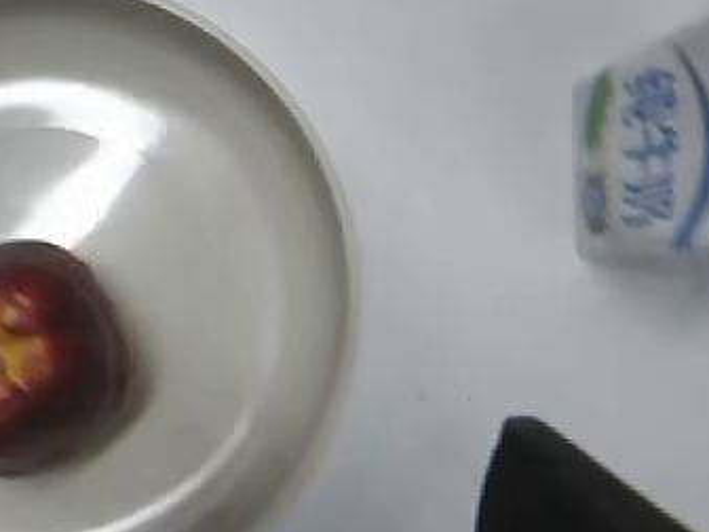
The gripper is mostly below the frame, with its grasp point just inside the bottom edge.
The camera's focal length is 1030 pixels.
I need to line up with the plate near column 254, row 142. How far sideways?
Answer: 0.023m to the right
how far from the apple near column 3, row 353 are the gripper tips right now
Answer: About 0.167m
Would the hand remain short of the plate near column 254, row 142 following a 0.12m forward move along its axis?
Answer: Yes
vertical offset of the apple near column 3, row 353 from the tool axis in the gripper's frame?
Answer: 0.056m down
